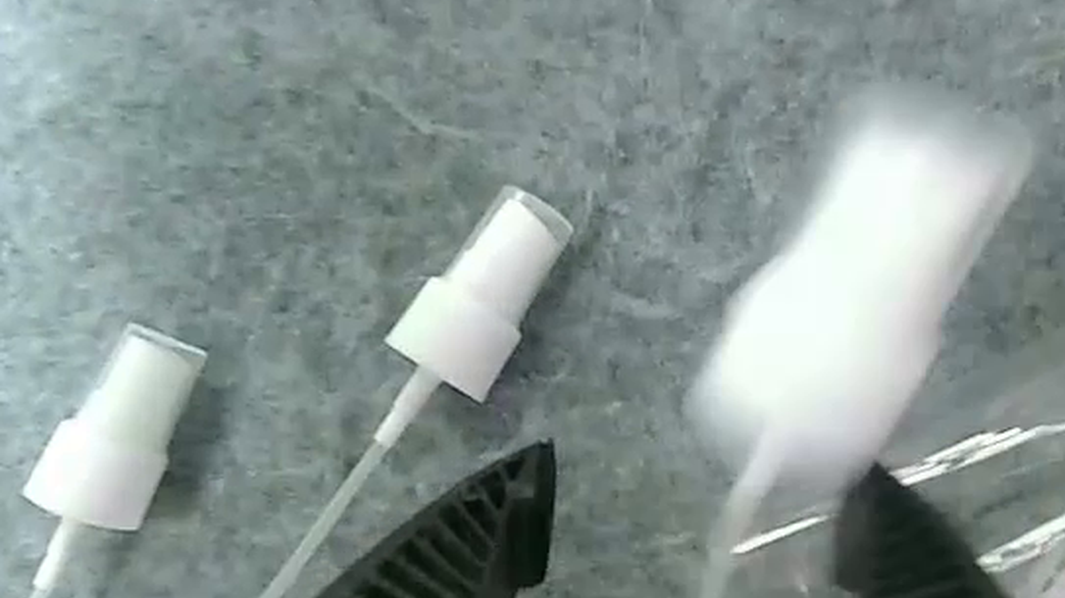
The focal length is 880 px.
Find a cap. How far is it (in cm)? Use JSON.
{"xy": [99, 471], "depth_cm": 19.6}
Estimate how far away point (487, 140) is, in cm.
20.8
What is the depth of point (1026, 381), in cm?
17.6
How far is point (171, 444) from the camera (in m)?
0.20
